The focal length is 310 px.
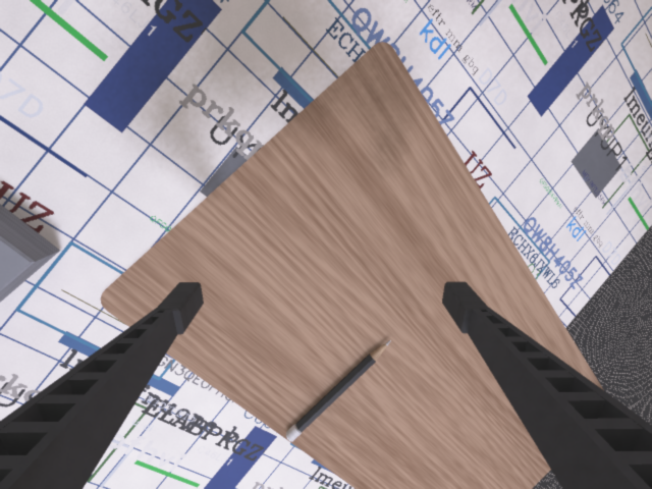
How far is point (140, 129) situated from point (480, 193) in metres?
0.226

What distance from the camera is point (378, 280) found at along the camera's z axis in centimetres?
22.5

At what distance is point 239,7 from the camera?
16.7cm

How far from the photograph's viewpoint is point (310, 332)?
0.220 m

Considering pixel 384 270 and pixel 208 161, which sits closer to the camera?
pixel 208 161

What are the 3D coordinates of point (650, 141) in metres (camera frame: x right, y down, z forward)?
(0.276, -0.088, 0.264)

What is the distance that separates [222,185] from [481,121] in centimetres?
18.2

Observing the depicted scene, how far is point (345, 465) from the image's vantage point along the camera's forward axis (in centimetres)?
25.6

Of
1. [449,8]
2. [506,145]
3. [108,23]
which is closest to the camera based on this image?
[108,23]

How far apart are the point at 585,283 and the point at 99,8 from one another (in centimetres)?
40.0

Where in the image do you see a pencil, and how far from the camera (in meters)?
(334, 393), 0.229 meters

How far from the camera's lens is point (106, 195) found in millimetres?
170

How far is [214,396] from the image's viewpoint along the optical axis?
0.700 ft

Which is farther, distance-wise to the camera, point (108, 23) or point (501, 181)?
point (501, 181)

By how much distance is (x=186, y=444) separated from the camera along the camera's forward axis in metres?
0.216

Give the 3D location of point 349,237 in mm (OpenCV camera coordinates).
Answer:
(16, -5, 212)

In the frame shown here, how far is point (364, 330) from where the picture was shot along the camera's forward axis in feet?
0.759

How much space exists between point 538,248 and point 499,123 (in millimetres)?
110
